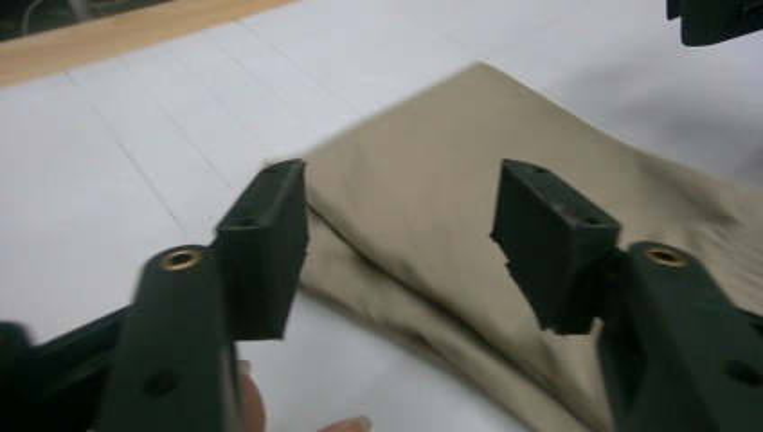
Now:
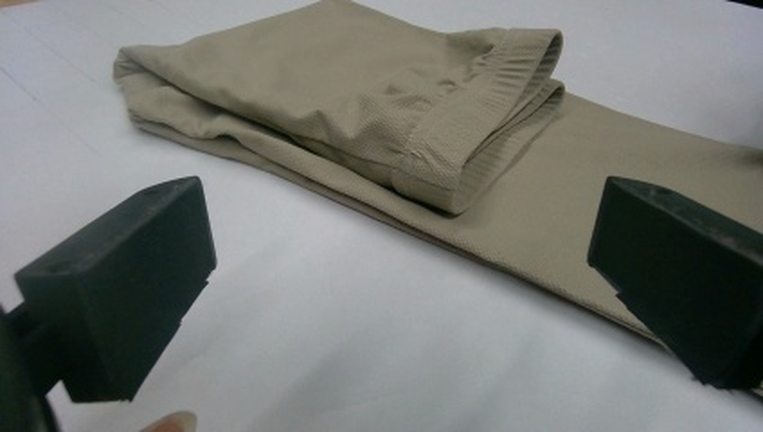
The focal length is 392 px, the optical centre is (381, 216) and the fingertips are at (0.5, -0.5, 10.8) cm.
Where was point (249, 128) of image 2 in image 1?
[439, 324]
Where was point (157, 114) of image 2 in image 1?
[324, 281]
